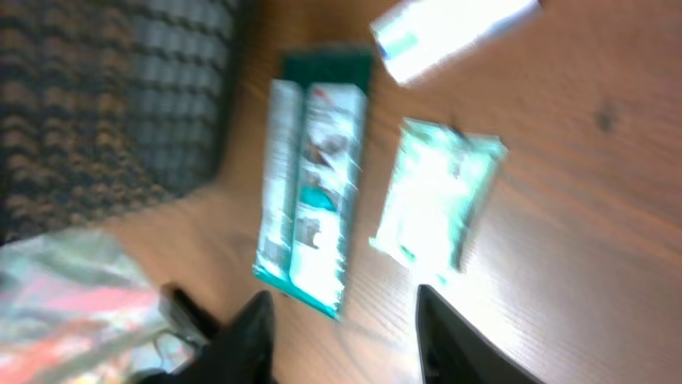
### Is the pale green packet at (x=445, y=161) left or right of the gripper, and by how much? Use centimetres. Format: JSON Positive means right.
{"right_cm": 9.6}

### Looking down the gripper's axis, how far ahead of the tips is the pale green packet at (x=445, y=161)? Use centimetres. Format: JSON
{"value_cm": 22.4}

